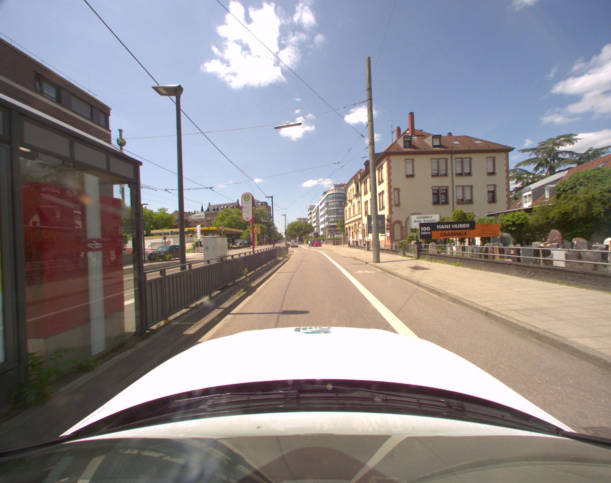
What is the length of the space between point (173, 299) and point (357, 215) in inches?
1591

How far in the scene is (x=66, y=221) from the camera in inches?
97.2

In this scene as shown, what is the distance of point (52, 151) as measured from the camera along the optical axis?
2293 mm

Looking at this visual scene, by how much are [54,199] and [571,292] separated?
9180 mm

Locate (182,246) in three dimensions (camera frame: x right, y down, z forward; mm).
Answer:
(-2684, 129, 4826)

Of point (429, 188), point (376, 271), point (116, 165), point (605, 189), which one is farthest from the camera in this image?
point (429, 188)

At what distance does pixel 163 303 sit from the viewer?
154 inches

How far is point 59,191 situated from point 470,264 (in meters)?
11.7

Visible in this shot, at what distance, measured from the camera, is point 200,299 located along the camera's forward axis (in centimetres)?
517

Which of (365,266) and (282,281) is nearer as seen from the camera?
(282,281)

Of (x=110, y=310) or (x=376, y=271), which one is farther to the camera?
(x=376, y=271)

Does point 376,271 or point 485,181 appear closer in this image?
point 376,271

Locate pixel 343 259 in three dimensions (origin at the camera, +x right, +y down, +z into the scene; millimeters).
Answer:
(2577, 1477, 17697)

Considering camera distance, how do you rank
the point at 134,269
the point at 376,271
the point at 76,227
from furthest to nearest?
the point at 376,271 → the point at 134,269 → the point at 76,227

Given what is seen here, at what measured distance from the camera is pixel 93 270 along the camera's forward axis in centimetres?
272

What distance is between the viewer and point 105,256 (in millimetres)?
2890

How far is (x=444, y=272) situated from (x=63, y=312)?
995 cm

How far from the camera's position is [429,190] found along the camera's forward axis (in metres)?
27.1

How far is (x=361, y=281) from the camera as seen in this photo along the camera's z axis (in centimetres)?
815

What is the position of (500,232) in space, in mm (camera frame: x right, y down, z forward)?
(11546, -435, 13868)

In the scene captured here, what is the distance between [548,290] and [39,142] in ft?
29.8

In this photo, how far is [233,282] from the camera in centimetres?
734

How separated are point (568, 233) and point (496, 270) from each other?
462 inches
